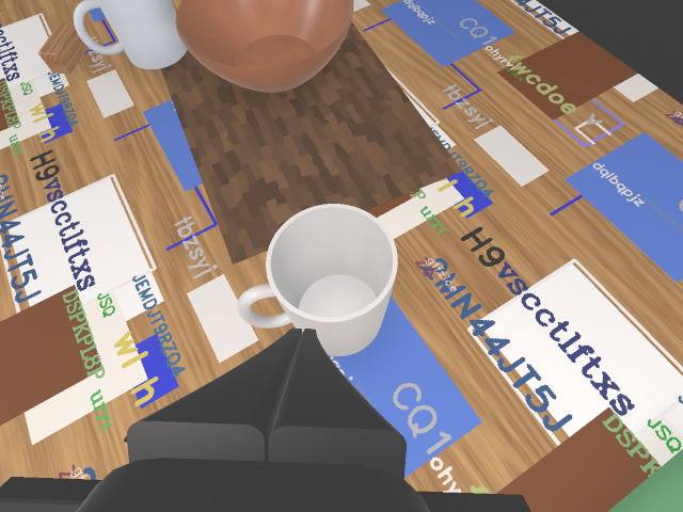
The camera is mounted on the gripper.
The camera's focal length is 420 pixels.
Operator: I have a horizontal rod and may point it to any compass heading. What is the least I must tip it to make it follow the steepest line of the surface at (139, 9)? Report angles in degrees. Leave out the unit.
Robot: 90
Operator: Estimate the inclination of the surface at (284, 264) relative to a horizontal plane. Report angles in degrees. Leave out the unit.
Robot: 88
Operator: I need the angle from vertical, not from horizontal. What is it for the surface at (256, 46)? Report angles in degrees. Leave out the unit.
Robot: 89
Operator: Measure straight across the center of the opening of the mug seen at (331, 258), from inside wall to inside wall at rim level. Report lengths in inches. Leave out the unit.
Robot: 3
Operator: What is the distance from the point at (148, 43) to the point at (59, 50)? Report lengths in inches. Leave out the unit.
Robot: 4
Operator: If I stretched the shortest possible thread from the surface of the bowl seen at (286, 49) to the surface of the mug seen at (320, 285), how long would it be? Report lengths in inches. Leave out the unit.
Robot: 8
